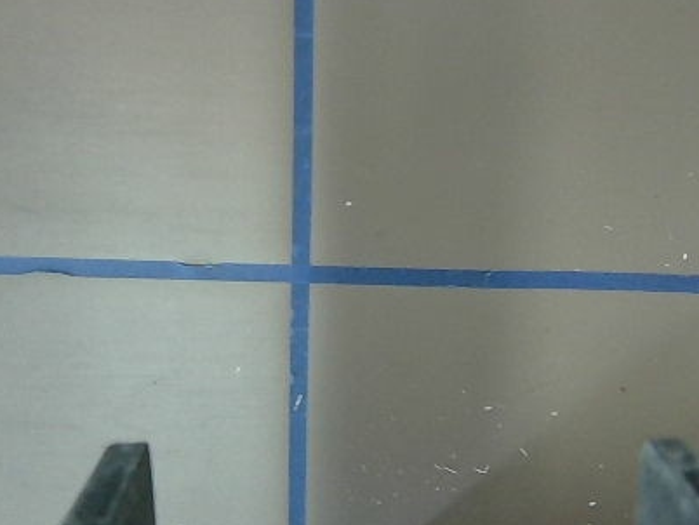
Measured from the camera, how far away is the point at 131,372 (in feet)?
1.450

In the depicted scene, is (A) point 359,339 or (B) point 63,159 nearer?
(B) point 63,159

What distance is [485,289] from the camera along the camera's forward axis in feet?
1.417

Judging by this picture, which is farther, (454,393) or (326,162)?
(454,393)

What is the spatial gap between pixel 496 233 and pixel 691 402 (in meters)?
0.147

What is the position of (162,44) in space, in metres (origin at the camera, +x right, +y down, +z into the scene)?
(-0.091, -0.107, 0.395)

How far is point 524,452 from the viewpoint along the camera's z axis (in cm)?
45.7

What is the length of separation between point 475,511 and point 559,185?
192 mm

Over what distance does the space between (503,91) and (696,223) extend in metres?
0.124

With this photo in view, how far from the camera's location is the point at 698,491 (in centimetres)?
12.1

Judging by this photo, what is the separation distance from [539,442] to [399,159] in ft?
0.584

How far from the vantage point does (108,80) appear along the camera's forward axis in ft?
1.311

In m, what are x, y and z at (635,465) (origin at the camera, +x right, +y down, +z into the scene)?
(0.160, 0.114, 0.460)

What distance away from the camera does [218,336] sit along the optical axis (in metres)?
0.437

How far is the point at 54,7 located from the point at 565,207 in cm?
27.3

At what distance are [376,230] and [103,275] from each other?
5.73 inches

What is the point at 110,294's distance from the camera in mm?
429

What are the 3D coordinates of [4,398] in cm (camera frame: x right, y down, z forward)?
(-19.0, 7.5, 44.5)

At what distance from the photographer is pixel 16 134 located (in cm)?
40.6

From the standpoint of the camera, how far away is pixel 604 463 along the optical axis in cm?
45.9

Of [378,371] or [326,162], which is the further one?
[378,371]
